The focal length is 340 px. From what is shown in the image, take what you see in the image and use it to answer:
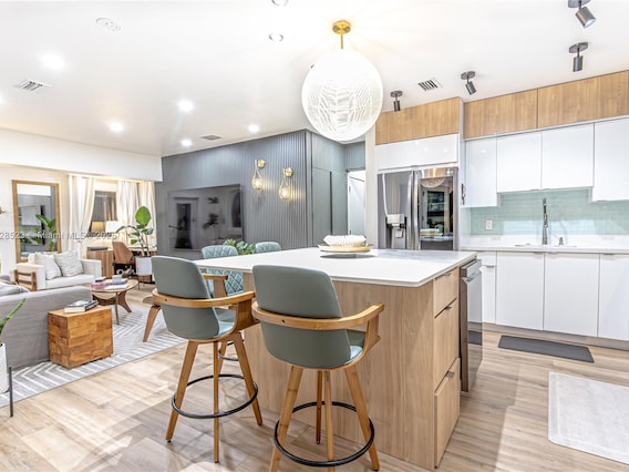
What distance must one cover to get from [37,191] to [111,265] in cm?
192

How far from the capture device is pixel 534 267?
3292 millimetres

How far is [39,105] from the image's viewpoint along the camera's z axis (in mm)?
3942

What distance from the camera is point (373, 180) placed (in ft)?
13.9

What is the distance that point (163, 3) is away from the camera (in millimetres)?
2135

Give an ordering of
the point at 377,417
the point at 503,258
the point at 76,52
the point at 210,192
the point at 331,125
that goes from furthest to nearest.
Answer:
the point at 210,192
the point at 503,258
the point at 76,52
the point at 331,125
the point at 377,417

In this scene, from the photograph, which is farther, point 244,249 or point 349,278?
point 244,249

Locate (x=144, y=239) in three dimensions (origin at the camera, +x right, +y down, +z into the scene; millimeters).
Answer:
(-3862, 88, 7839)

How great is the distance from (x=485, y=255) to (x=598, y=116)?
1663mm

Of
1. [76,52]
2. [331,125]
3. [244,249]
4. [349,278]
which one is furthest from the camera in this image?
[244,249]

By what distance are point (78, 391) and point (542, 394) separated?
10.8ft

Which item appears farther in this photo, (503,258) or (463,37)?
(503,258)

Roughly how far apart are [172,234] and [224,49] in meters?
4.95

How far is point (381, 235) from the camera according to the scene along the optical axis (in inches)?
162

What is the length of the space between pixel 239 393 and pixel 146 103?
10.9 feet

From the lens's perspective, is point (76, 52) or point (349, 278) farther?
point (76, 52)

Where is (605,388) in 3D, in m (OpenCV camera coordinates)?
(2.07, 1.08, 2.30)

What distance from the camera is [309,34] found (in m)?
2.48

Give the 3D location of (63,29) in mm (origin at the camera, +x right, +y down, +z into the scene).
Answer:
(-1757, -1451, 2439)

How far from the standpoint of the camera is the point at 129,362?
3.04 metres

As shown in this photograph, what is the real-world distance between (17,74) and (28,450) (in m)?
3.13

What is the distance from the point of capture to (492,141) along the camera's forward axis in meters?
3.67

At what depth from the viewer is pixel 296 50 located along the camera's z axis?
269 centimetres
